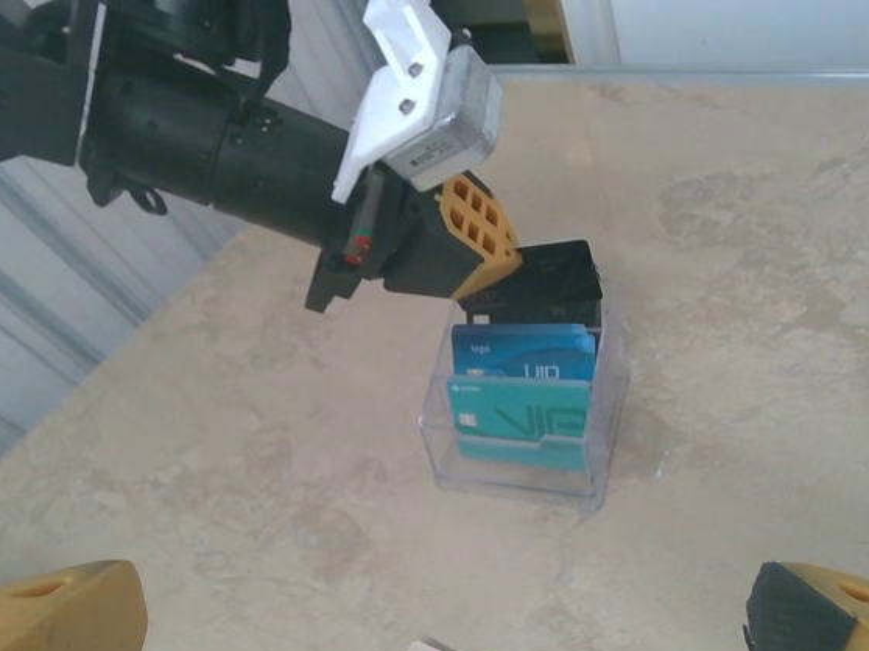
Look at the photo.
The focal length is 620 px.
1. From the card holder seen at 525,436, is the gripper toward the left or right edge of the image? Return JSON.
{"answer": "left"}
2. What lateral direction should the gripper take to retreat from the pocketed card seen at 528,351? Return JSON.
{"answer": "left"}
